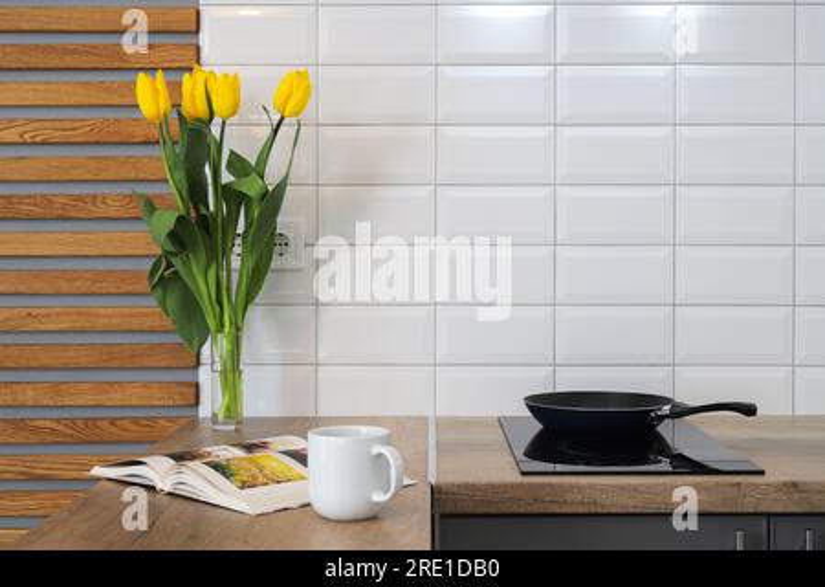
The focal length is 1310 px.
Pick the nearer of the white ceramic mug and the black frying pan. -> the white ceramic mug
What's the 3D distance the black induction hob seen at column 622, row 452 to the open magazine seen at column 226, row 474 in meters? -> approx. 0.63 meters
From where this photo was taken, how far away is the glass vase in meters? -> approx. 2.26 meters
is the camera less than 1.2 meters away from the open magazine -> no
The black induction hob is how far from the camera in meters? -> approx. 2.05 meters
